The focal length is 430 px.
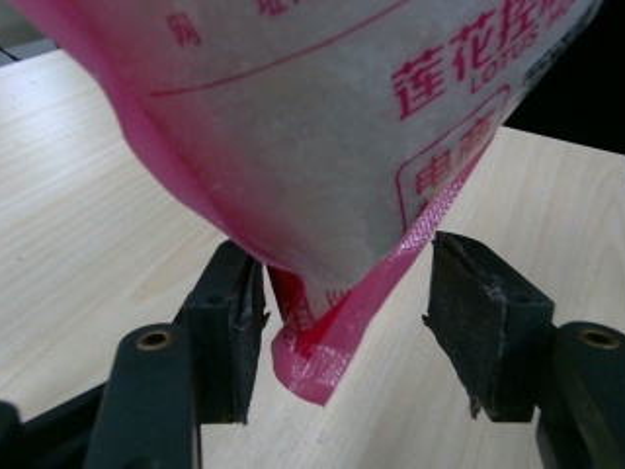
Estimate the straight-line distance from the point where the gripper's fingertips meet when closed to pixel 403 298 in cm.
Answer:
9.3

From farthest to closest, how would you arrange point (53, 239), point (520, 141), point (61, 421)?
point (520, 141), point (53, 239), point (61, 421)

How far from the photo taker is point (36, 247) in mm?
220

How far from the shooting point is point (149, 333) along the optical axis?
7.0cm

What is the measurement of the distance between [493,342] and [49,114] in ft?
1.229

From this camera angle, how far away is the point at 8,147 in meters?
0.298

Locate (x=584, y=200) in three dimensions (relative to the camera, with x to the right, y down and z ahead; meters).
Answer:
(0.167, -0.021, 0.258)

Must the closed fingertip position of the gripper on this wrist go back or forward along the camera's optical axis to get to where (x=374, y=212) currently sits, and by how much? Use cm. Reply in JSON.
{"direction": "back", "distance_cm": 4.6}

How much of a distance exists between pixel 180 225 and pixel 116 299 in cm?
5.6

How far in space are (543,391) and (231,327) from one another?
5.5 cm

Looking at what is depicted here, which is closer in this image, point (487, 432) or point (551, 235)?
point (487, 432)

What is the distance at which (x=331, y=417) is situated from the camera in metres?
0.155

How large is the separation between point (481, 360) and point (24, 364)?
175 mm

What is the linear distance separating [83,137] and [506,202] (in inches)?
11.59

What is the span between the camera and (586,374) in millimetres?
59

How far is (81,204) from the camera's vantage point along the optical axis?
0.249 m

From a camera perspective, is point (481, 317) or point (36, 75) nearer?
point (481, 317)

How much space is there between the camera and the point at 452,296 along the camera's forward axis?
0.092 m

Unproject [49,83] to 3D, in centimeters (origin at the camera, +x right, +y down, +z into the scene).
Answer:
(-23.9, -13.8, 38.5)

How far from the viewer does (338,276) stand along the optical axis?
0.077 metres

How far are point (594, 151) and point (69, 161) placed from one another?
367 mm

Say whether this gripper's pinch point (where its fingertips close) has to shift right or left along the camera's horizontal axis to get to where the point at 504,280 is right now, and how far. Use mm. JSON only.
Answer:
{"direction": "right", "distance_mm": 26}

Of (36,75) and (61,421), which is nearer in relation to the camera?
(61,421)

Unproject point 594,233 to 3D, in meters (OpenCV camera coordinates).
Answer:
(0.158, -0.001, 0.234)

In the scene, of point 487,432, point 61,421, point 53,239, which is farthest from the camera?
point 53,239

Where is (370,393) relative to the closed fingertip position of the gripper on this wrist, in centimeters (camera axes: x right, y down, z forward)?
(1.2, 5.3, 4.8)

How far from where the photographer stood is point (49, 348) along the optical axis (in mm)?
174
